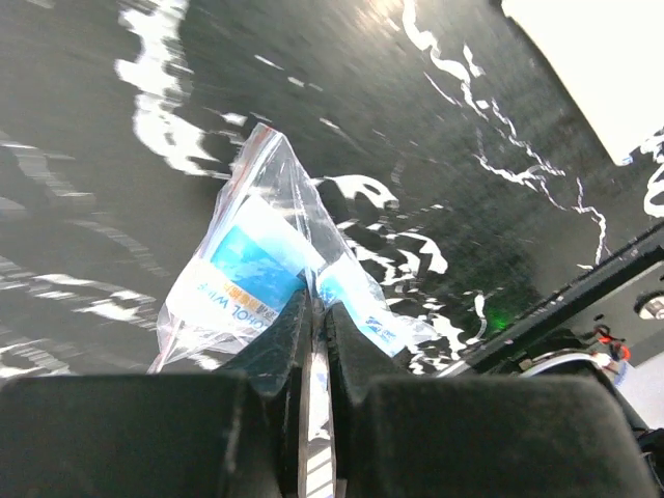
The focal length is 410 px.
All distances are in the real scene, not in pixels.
Operator: Measure the straight-line distance from the spot at (571,228) to the spot at (126,415). Round it. Reply in plain English.
Robot: Straight-line distance, the spot at (571,228) to the spot at (126,415): 0.22 m.
Operator: checking depth order, the spot at (37,40) or the spot at (507,283) nearer the camera? Use a full sentence.
Robot: Between the spot at (37,40) and the spot at (507,283), the one that comes first in depth is the spot at (37,40).
Operator: Measure the straight-line distance from the spot at (37,40) to the spot at (561,71). Round it. Use a full sentence.
Robot: The actual distance between the spot at (37,40) and the spot at (561,71) is close to 0.17 m.
Operator: Depth of the spot at (561,71) from the viewer? Round it. Use a full sentence.
Robot: The range from the camera to the spot at (561,71) is 0.14 m.
Operator: The spot at (525,310) or the spot at (392,215): which one is farther away from the camera? Use a full sentence.
Robot: Between the spot at (525,310) and the spot at (392,215), the greater distance from the camera belongs to the spot at (525,310).
Operator: Which of the two, the spot at (126,415) or the spot at (571,228), is further from the camera? Use a full sentence.
Robot: Of the spot at (126,415) and the spot at (571,228), the one farther from the camera is the spot at (571,228).
